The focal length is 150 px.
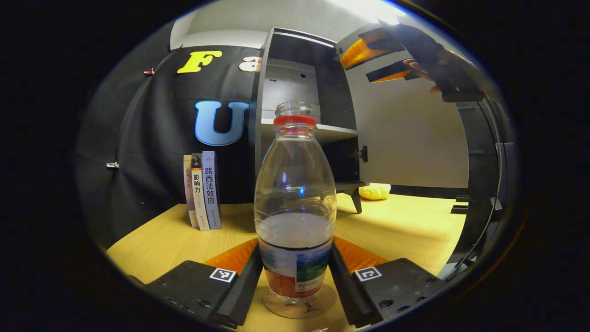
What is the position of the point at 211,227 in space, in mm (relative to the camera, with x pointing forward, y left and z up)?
(358, 243, -199)

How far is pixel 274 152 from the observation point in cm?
10.2

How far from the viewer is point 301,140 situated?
0.101m

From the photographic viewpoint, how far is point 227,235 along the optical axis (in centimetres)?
34.5

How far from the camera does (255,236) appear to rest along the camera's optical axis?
359mm

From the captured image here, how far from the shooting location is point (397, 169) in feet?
1.105

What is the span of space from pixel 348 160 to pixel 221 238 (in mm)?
518

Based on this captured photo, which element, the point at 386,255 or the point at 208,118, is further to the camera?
the point at 208,118

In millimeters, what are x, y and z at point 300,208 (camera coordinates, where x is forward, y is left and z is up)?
(91, -5, -29)

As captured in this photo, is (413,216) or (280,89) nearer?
(413,216)

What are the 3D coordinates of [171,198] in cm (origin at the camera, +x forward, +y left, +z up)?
(56.9, 64.4, -17.9)

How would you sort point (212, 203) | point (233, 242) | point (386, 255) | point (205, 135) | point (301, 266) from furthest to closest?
point (205, 135)
point (212, 203)
point (233, 242)
point (386, 255)
point (301, 266)

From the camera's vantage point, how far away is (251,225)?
1.445 feet

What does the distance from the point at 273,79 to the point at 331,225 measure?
812mm

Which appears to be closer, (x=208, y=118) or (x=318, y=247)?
(x=318, y=247)

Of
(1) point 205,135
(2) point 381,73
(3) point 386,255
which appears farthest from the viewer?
(1) point 205,135

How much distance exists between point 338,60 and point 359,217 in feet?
2.600

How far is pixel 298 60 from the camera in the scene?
2.182ft

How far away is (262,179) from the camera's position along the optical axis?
3.98 inches

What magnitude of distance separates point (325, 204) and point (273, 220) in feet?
0.122

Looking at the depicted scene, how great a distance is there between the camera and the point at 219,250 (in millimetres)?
260

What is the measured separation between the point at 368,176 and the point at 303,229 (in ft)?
1.414

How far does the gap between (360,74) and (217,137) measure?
740mm
